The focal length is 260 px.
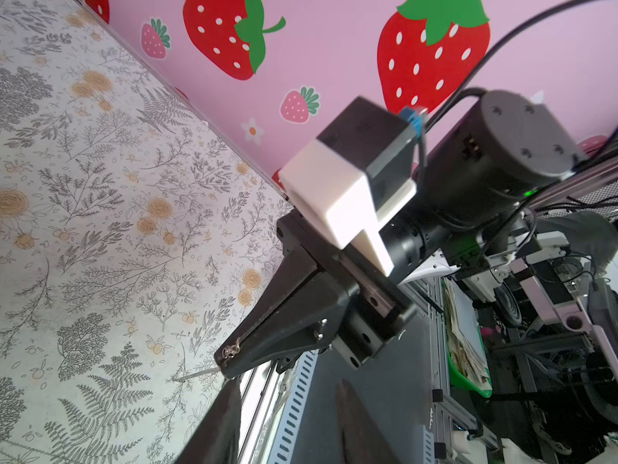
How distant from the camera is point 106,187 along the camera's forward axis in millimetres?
397

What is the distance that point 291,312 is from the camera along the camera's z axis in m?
0.141

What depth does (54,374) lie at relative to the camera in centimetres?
27.5

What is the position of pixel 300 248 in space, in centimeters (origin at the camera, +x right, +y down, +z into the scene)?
(-0.6, 1.0, 16.4)

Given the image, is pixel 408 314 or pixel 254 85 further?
pixel 254 85

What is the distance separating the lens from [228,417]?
0.235ft

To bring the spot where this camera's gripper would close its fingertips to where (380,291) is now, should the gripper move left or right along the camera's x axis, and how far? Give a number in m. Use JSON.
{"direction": "right", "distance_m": 0.046}

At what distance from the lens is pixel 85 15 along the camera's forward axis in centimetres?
51.9

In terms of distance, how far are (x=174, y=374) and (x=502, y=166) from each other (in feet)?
1.375

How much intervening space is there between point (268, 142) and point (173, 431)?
57.1cm

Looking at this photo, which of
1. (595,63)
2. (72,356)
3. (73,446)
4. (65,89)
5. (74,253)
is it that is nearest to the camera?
(73,446)

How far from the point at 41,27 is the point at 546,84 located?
907mm

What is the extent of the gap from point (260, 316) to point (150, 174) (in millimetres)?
429

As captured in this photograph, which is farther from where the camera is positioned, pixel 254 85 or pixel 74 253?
pixel 254 85

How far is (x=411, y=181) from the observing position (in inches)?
4.73

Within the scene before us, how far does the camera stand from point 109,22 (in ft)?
1.886

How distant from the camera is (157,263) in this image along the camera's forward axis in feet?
1.301

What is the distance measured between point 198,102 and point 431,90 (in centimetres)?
52.3

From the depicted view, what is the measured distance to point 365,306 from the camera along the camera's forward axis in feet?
0.512

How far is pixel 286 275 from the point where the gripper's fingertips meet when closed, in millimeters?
68

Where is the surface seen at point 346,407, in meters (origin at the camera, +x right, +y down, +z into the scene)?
(0.011, 0.049, 0.076)

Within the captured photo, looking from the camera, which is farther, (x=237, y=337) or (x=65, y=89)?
(x=65, y=89)

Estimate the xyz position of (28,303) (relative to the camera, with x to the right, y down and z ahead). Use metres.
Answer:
(-0.335, 0.079, 0.287)

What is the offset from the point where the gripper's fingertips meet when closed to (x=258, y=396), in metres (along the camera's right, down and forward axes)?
(-0.077, 0.194, 0.313)

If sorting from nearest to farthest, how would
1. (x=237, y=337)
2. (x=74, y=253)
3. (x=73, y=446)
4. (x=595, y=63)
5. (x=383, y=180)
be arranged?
(x=383, y=180) → (x=237, y=337) → (x=73, y=446) → (x=74, y=253) → (x=595, y=63)

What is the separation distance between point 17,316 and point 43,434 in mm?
125

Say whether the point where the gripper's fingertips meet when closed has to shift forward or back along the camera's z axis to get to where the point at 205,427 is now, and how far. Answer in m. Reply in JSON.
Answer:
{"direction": "back", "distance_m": 0.026}
